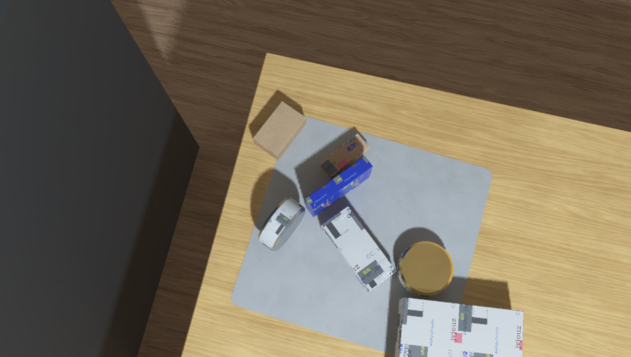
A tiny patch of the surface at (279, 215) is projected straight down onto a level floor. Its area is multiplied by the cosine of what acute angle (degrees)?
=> About 6 degrees.
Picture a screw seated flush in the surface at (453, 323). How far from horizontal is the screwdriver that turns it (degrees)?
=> About 90 degrees.
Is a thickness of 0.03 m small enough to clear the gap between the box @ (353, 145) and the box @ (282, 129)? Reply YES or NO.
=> YES.
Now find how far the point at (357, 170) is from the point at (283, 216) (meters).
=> About 0.14 m.
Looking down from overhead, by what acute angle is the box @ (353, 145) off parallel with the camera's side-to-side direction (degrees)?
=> About 40 degrees.
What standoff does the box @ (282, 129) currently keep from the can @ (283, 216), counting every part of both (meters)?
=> About 0.08 m.
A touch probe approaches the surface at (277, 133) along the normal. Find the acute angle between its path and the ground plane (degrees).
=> About 90 degrees.
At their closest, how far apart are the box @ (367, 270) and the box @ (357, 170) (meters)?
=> About 0.02 m.
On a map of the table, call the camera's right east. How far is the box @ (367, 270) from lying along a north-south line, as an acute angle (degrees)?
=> About 35 degrees.
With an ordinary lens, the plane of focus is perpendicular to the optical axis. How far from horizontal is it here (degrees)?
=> About 14 degrees.
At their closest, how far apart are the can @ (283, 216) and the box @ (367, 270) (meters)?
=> About 0.03 m.
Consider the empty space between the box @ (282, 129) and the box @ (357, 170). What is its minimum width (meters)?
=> About 0.09 m.
